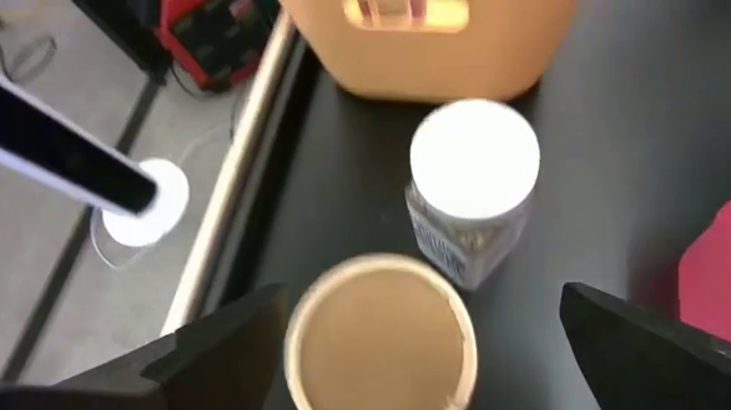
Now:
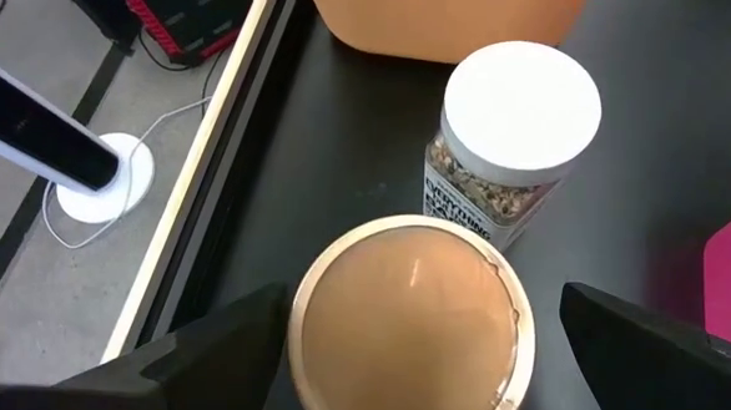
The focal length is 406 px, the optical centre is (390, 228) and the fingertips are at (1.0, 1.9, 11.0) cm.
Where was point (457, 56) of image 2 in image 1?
[443, 97]
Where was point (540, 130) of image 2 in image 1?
[487, 181]
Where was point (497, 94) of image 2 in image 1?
[452, 152]
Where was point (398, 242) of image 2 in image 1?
[372, 285]
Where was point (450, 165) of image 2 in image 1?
[425, 207]
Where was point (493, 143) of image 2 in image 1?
[449, 195]
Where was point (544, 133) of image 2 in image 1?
[490, 185]
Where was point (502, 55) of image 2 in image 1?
[457, 116]
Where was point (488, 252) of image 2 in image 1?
[443, 291]
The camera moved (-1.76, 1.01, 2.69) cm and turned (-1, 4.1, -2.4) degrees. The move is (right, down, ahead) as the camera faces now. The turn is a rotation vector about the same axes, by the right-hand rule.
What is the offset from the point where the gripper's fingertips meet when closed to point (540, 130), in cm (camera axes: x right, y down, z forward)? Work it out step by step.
In image 1: (487, 181)
Lens distortion: small
Corrected for the turn = (487, 181) rotated by (1, -4.1, 2.4) degrees = (459, 178)
Disparity in x = 459 - 540 = -81 px
Pixels from centre = 459 - 390 = 69 px
Depth = (focal length * move right - pixels from centre * move ahead) / disparity = (406 * (-1.76) - 69 * 2.69) / (-81) = (-714.56 - 185.61) / (-81) = -900.17 / (-81) = 11.1 cm
Right of the camera = (x - centre x) * depth / focal length = (540 - 390) * 11.1 / 406 = 4.1 cm
Down from the camera = (y - centre y) * depth / focal length = (130 - 228) * 11.1 / 406 = -2.7 cm
From the fingertips = (right, down, depth) - fingertips = (4.1, -2.7, 11.1) - (1.0, 1.9, 11.0) = (3.1, -4.6, 0.1) cm
If I closed now, would that point be between the fingertips? no
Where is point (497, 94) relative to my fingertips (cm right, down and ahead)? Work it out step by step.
In image 1: (452, 152)
Lens distortion: small
Corrected for the turn = (452, 152) rotated by (1, -4.1, 2.4) degrees = (426, 147)
Disparity in x = 426 - 497 = -71 px
Pixels from centre = 426 - 390 = 36 px
Depth = (focal length * move right - pixels from centre * move ahead) / disparity = (406 * (-1.76) - 36 * 2.69) / (-71) = (-714.56 - 96.84) / (-71) = -811.4 / (-71) = 11.4 cm
Right of the camera = (x - centre x) * depth / focal length = (497 - 390) * 11.4 / 406 = 3.0 cm
Down from the camera = (y - centre y) * depth / focal length = (94 - 228) * 11.4 / 406 = -3.8 cm
From the fingertips = (right, down, depth) - fingertips = (3.0, -3.8, 11.4) - (1.0, 1.9, 11.0) = (2.0, -5.7, 0.4) cm
If I closed now, would that point be between the fingertips? no
